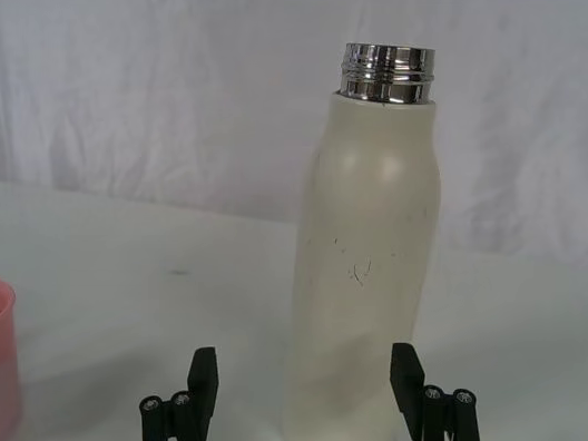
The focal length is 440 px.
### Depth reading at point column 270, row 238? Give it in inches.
21.0 inches

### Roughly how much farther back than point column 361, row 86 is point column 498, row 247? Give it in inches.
16.3 inches

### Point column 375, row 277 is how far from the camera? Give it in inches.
7.6 inches

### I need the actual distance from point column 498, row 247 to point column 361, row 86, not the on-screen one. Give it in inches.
19.4 inches

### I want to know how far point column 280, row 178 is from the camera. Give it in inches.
24.5 inches

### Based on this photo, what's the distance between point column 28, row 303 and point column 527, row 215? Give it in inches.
22.8 inches

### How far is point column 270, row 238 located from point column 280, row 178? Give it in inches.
4.8 inches

